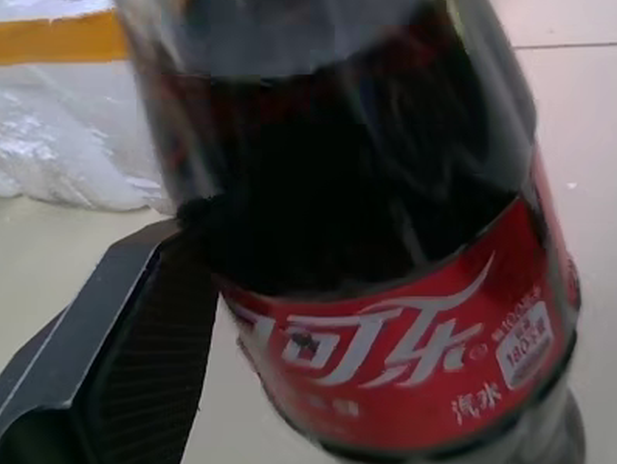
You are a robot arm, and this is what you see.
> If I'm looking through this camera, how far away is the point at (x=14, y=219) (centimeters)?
Roughly 29.1 centimeters.
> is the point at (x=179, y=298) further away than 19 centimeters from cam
no
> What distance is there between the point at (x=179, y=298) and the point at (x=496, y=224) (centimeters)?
Estimated: 4.0 centimeters.
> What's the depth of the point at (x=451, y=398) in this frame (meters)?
Roughly 0.083 meters from the viewpoint.
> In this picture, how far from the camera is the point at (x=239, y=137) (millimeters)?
I'd say 74 millimeters.
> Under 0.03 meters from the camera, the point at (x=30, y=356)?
no
